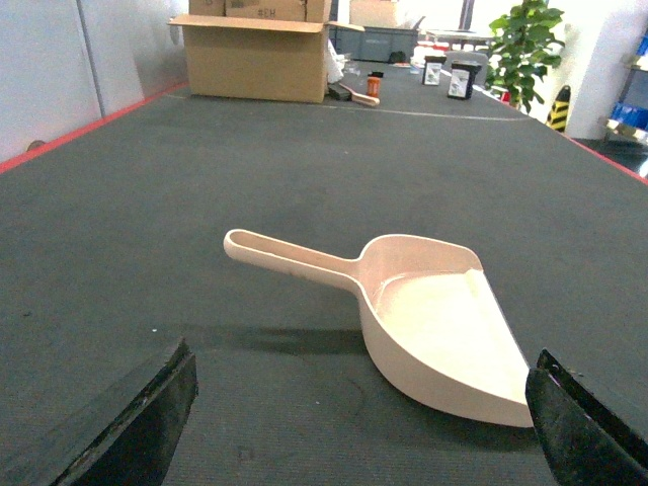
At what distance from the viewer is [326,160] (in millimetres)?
892

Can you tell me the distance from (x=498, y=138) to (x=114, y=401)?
1.22 meters

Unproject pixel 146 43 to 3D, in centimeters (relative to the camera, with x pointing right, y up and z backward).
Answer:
(-62.2, 69.7, -134.7)

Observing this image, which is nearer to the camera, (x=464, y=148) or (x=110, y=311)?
(x=110, y=311)

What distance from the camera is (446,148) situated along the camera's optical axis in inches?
40.53

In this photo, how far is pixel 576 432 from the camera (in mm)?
82

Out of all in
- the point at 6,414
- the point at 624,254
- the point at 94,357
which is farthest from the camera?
the point at 624,254

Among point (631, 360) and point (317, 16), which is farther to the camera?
point (317, 16)

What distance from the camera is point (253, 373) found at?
0.35m

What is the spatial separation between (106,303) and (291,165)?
510mm

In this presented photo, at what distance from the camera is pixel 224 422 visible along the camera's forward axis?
0.31 metres

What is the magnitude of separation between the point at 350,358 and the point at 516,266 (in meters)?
0.29

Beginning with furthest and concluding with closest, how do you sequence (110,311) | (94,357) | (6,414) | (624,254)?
(624,254) → (110,311) → (94,357) → (6,414)

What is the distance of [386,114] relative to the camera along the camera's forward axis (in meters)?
1.36

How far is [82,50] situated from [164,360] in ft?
4.04

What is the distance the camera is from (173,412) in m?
0.09

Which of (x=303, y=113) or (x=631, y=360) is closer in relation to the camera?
(x=631, y=360)

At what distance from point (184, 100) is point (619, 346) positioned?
1.45 meters

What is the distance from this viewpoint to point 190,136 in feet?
3.33

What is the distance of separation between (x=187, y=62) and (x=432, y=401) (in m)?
1.44

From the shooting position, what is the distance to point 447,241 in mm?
587

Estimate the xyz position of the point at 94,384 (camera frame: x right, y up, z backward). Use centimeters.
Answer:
(-19.6, -11.0, -33.2)

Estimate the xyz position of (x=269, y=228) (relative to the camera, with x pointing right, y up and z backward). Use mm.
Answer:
(-92, 33, -593)
